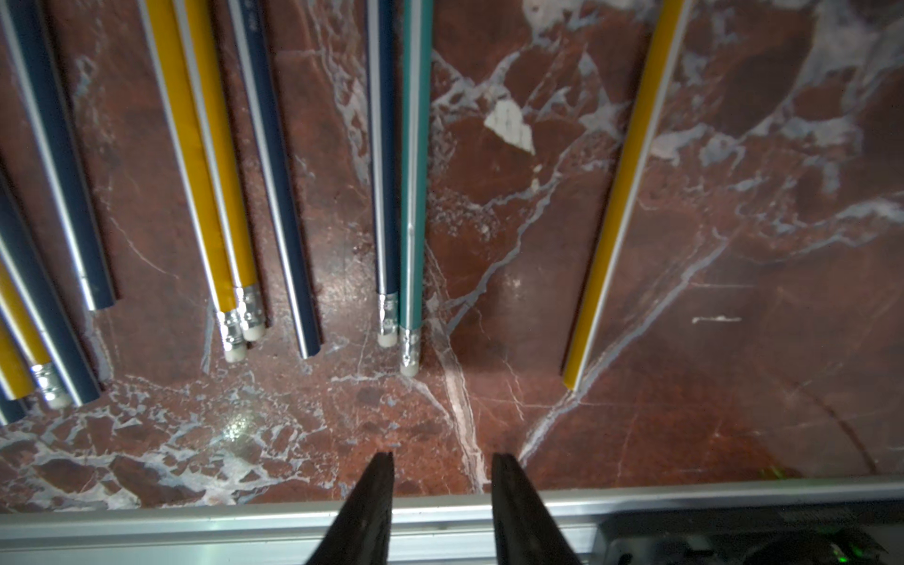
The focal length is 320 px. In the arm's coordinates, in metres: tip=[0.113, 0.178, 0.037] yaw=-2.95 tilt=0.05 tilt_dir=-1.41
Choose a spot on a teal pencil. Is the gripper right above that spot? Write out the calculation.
Teal pencil: at (413, 196)
Spot straight below the gripper: (444, 383)
Gap right in the picture ≈ -0.009 m
Gap up in the picture ≈ 0.069 m
Picture right, in the arm's axes = (cos(yaw), sin(yaw)) = (cos(-2.95), sin(-2.95)) = (-0.982, -0.190)
Picture up, in the arm's axes = (-sin(yaw), cos(yaw)) = (0.190, -0.982)
Move = gap right * picture right + gap up * picture up = -0.009 * (-0.982, -0.190) + 0.069 * (0.190, -0.982) = (0.022, -0.066) m
New position = tip + move = (0.113, 0.178) + (0.022, -0.066) = (0.135, 0.112) m
Distance to move = sqrt(0.022^2 + (-0.066)^2) = 0.070 m
Lined up (within 0.02 m)? 0.070 >= 0.02, so no
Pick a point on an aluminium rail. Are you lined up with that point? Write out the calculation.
Aluminium rail: at (245, 524)
Spot straight below the gripper: (444, 383)
Gap right in the picture ≈ -0.097 m
Gap up in the picture ≈ -0.081 m
Picture right, in the arm's axes = (cos(yaw), sin(yaw)) = (cos(-2.95), sin(-2.95)) = (-0.982, -0.190)
Picture up, in the arm's axes = (-sin(yaw), cos(yaw)) = (0.190, -0.982)
Move = gap right * picture right + gap up * picture up = -0.097 * (-0.982, -0.190) + (-0.081) * (0.190, -0.982) = (0.080, 0.098) m
New position = tip + move = (0.113, 0.178) + (0.080, 0.098) = (0.193, 0.276) m
Distance to move = sqrt(0.080^2 + 0.098^2) = 0.127 m
Lined up (within 0.02 m)? 0.127 >= 0.02, so no
